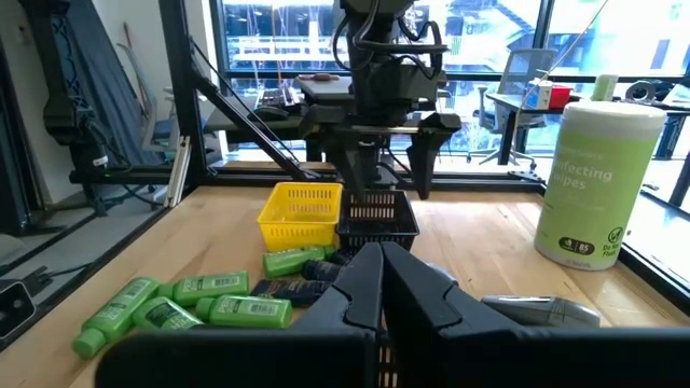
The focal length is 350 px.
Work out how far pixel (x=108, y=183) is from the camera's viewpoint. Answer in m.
0.76 meters.

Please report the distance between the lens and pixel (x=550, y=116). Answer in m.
2.45 meters.

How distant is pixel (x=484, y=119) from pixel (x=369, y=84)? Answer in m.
3.22 meters.

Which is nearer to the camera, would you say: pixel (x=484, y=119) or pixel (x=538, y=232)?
Pixel (x=538, y=232).

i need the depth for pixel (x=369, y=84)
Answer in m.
0.36 meters.

